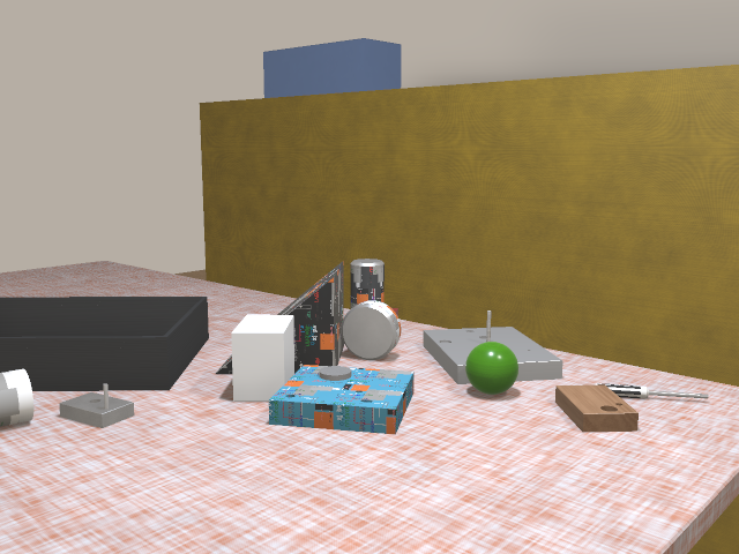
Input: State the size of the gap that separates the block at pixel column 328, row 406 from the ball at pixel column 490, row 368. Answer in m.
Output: 0.066
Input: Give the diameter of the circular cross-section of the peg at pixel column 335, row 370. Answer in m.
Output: 0.040
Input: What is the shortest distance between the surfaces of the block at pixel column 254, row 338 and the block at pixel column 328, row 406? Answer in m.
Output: 0.005
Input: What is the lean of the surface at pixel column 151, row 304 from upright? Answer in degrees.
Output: 1
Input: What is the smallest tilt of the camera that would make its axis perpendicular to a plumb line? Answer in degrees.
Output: 10
